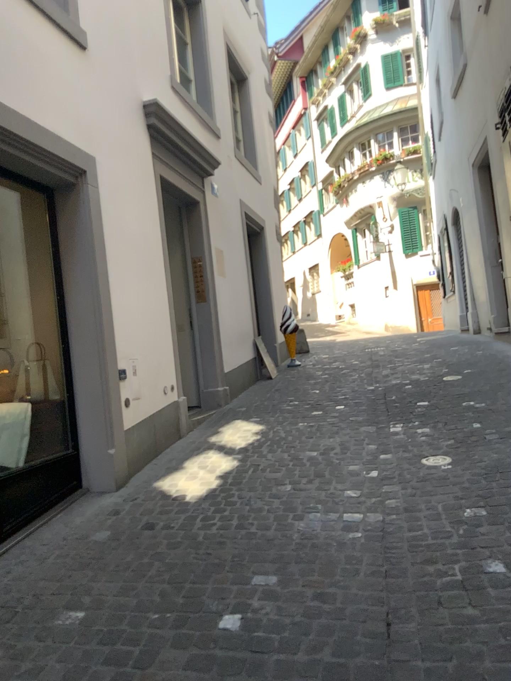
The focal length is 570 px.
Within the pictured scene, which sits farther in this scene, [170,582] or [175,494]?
[175,494]

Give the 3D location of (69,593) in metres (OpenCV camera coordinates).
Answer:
(-0.82, 1.11, 2.47)

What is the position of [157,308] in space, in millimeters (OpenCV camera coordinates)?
(-850, -256, 4828)

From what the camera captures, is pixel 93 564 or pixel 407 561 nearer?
pixel 407 561

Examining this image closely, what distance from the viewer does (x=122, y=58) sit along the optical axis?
15.3 ft

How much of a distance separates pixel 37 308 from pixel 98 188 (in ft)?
3.10

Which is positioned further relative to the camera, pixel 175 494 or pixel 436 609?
pixel 175 494

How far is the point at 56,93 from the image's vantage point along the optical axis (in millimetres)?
3545

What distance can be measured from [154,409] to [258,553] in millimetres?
2151

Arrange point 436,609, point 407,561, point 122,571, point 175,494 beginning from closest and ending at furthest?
point 436,609 < point 407,561 < point 122,571 < point 175,494

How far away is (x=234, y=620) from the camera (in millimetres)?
2139

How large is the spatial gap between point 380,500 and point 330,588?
0.91 metres

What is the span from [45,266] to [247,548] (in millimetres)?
2505

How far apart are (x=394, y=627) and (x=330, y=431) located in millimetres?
2641

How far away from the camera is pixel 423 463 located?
11.7ft

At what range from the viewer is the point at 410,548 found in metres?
2.53

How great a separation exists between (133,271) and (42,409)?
1349 mm

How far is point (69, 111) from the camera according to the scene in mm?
3688

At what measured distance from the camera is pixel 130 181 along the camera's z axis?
4.54 metres

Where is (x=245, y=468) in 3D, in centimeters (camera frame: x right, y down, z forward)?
(-8, 90, 391)

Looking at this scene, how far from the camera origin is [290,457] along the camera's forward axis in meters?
4.05

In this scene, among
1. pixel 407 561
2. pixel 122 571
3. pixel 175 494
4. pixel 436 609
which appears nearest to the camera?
pixel 436 609

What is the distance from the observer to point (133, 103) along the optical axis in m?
4.76
